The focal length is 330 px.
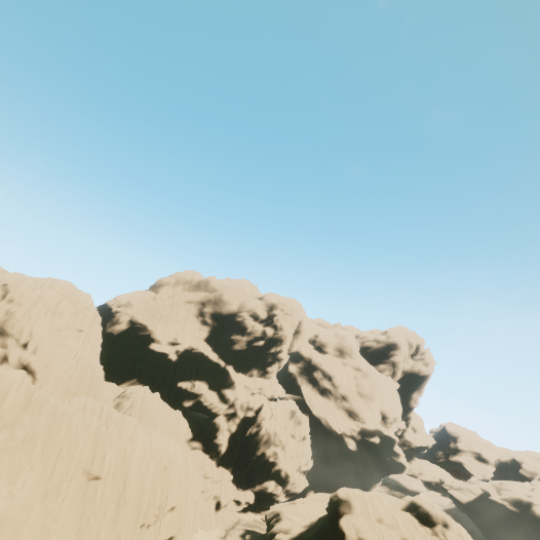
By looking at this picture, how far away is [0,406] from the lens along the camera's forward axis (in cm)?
2075

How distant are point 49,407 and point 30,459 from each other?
6290 mm

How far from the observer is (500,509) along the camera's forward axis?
55.4 metres

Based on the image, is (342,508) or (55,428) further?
(342,508)

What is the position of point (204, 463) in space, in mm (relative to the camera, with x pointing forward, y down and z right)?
(47341, 29313, -9882)

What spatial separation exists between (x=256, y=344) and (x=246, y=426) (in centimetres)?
1440

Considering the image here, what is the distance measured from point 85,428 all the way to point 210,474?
27.2m

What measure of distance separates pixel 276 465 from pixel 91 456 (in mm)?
36673

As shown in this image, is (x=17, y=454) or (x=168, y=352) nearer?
(x=17, y=454)

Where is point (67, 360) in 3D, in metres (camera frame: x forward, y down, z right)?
(36.22, 10.82, -23.66)

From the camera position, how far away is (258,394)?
57.5 meters

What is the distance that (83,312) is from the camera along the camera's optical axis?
5165 cm

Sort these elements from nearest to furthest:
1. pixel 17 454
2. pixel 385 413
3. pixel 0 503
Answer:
pixel 0 503
pixel 17 454
pixel 385 413

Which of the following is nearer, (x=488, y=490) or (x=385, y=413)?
(x=488, y=490)

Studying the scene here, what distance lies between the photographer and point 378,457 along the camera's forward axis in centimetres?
6443

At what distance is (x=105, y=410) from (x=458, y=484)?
220 ft

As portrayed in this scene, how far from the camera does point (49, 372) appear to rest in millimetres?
33453

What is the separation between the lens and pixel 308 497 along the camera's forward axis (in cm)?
4608

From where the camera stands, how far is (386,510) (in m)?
31.3

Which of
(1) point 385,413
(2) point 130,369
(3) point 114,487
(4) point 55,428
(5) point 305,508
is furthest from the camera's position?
(1) point 385,413

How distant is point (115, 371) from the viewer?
54601 mm

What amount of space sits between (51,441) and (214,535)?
2823cm

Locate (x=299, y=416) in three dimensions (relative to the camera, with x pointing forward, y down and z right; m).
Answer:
(62.11, 28.44, 5.38)
